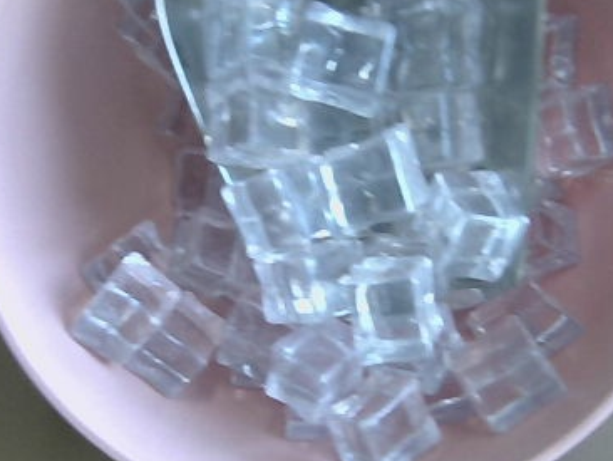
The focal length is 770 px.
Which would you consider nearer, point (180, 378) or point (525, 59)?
point (525, 59)

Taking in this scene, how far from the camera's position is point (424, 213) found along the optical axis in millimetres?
210

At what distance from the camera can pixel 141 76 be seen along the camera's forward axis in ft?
0.90

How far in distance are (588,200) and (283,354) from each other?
114 mm

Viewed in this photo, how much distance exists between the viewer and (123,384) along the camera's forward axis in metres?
0.23

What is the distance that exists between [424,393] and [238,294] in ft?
0.21

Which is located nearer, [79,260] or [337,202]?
[337,202]

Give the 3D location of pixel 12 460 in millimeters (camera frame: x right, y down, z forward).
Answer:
(-116, 91, 300)

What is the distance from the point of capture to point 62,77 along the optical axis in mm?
241

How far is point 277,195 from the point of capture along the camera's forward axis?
21.3cm

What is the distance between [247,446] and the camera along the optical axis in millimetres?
236

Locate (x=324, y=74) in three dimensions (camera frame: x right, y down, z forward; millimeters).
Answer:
(5, -41, 210)

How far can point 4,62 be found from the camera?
218 millimetres

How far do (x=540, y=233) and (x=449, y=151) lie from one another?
6.0 cm

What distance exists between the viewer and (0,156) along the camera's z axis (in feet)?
0.72

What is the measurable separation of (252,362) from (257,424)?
0.85 inches

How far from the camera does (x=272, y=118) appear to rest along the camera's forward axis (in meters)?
0.21

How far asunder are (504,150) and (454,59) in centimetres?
2.8

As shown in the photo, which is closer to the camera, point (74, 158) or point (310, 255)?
point (310, 255)

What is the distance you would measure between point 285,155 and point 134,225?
8.4 centimetres

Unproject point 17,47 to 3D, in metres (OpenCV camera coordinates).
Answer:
(-0.081, -0.051, 0.221)
